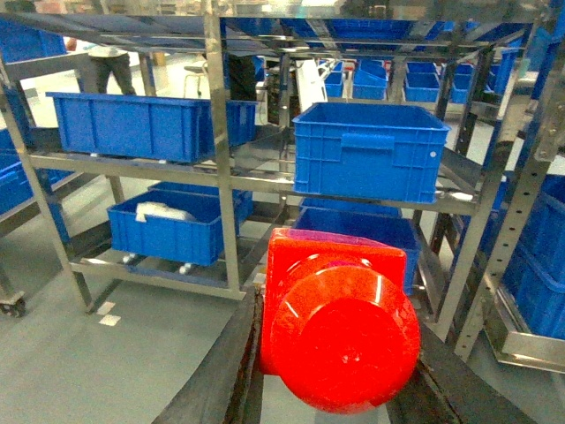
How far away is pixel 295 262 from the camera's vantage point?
0.262 feet

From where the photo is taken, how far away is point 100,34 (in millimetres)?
1141

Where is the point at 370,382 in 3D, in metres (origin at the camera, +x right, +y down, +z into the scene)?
(0.015, 0.029, 0.064)

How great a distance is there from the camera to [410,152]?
73.3cm

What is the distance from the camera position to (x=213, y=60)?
82.4 cm

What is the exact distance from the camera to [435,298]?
1182 mm

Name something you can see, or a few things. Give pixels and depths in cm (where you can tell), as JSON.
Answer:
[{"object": "red block", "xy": [340, 328], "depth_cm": 6.3}, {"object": "shelf", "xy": [222, 177], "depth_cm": 95.5}, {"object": "person", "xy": [110, 66]}]

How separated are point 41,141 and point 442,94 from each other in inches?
55.35

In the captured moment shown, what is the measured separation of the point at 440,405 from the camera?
0.218 feet

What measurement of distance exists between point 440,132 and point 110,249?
1.38m

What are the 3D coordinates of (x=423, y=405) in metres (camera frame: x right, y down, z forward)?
(0.027, 0.036, 0.069)

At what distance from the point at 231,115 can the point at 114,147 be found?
387 millimetres

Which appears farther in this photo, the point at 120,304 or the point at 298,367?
the point at 120,304

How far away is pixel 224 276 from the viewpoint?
5.004ft

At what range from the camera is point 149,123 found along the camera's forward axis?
100.6cm

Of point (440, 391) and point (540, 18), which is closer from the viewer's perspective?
point (440, 391)

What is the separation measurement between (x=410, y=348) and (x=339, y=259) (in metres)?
0.02

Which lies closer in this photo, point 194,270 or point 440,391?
point 440,391
